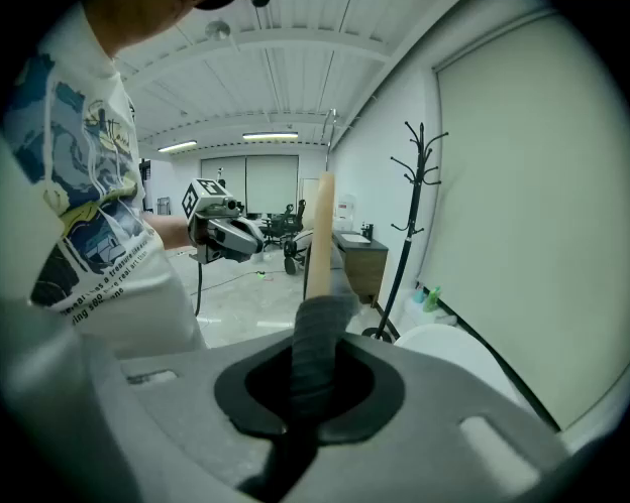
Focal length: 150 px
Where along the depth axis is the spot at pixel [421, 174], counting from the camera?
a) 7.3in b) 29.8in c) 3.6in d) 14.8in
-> b) 29.8in
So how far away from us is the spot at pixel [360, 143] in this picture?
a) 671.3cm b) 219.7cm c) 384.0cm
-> b) 219.7cm
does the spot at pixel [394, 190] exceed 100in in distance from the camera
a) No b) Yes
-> a) No
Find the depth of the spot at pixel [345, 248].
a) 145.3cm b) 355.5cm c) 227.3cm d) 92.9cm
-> a) 145.3cm
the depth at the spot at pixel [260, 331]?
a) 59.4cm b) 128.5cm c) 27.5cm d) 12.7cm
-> b) 128.5cm
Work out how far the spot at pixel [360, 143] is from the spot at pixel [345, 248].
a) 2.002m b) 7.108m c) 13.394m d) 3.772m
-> a) 2.002m
